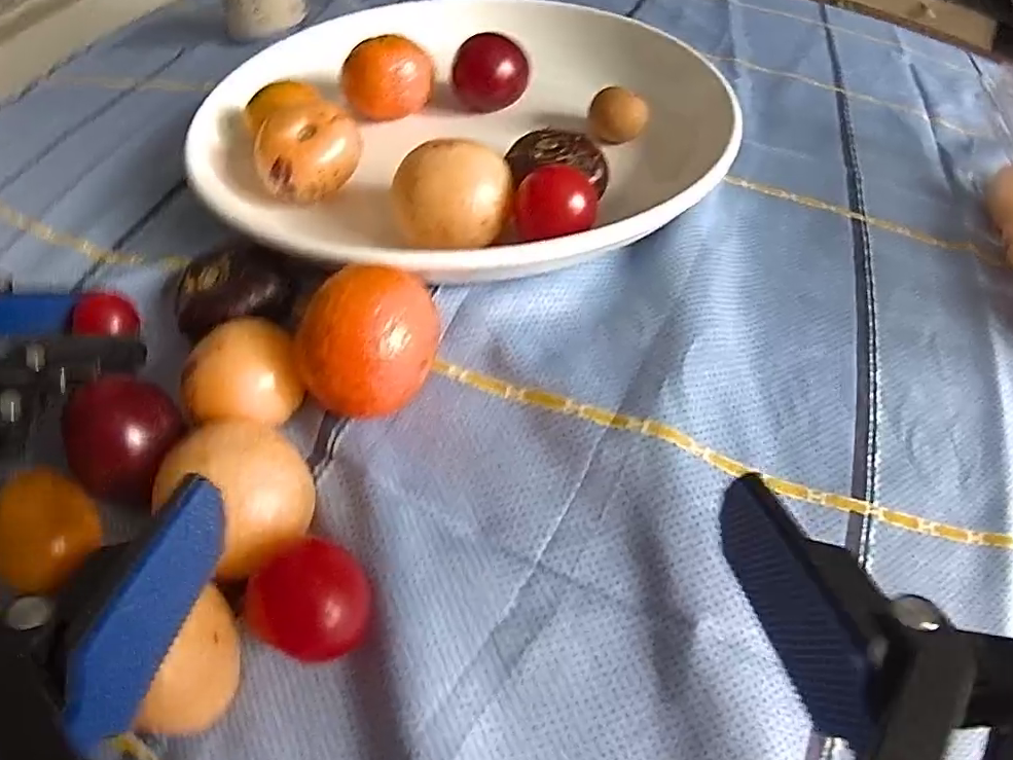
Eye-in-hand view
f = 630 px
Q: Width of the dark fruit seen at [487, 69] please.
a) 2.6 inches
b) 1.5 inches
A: b) 1.5 inches
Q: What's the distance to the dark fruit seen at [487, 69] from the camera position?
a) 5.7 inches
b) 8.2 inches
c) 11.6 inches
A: c) 11.6 inches
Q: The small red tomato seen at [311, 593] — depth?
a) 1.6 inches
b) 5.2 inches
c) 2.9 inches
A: b) 5.2 inches
